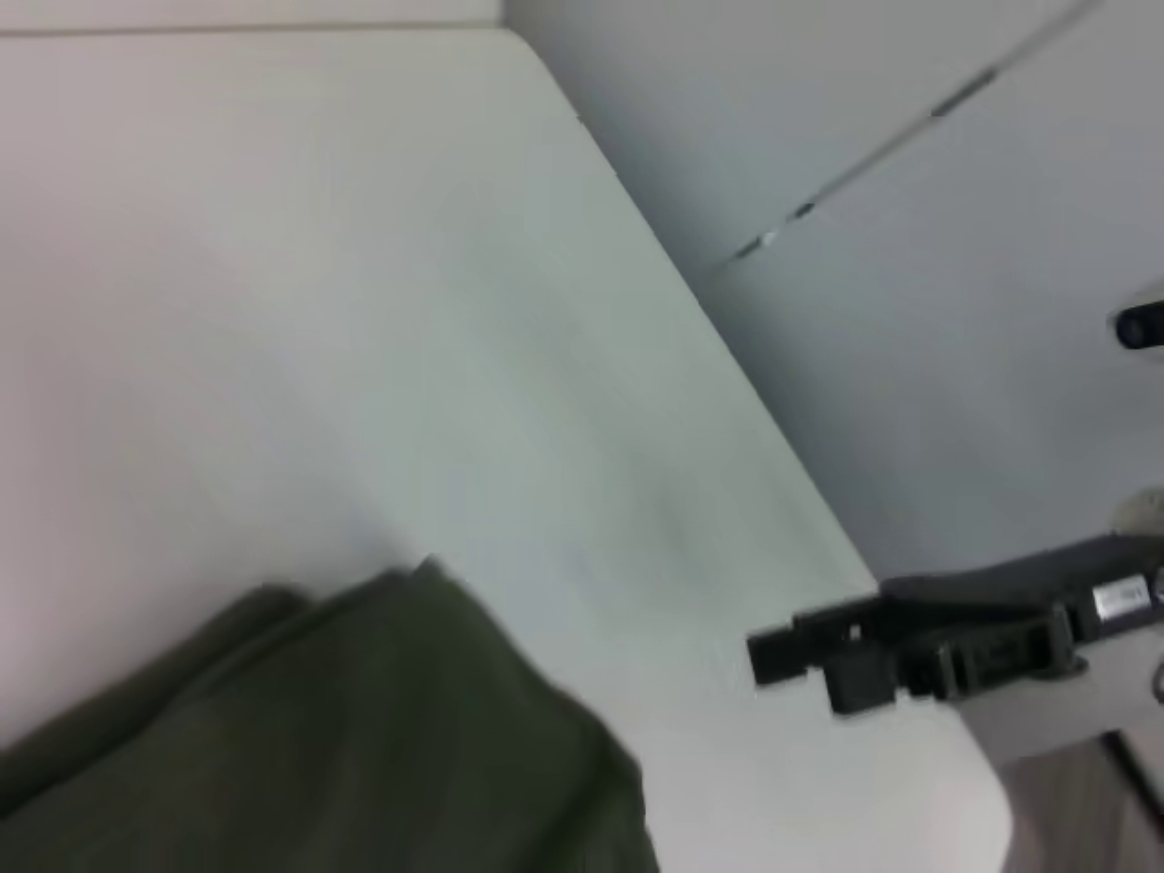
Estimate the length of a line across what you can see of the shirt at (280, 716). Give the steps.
Physical size ≈ 17.5 cm
Edges: (57, 716), (595, 716)
Apparent size = 595 − 57 = 538 px
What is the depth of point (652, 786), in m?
0.469
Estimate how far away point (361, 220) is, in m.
0.503
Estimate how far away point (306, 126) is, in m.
0.508
